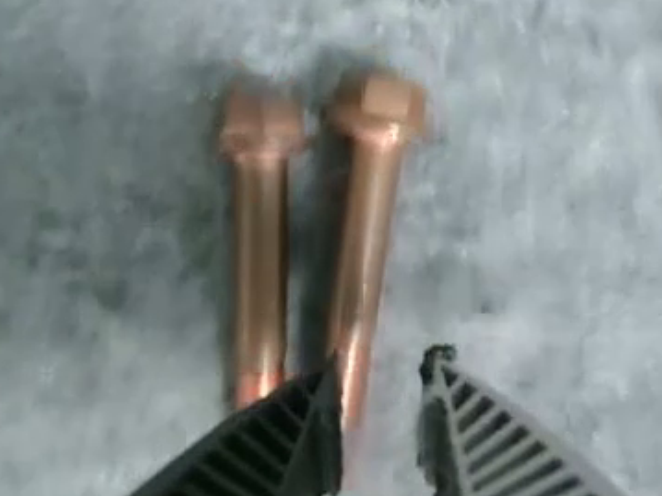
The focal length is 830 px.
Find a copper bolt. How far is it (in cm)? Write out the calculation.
Position in the image: (378, 111)
Edges: (359, 429), (379, 73)
Size in pixels = √((379 − 359)² + (429 − 73)²) = 357 px
True size ≈ 6.4 cm
Depth = focal length × true size ÷ size in pixels = 830 × 6.4 ÷ 357 = 14.9 cm
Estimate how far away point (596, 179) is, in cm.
15.5
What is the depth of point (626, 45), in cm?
15.6
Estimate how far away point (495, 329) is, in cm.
15.5
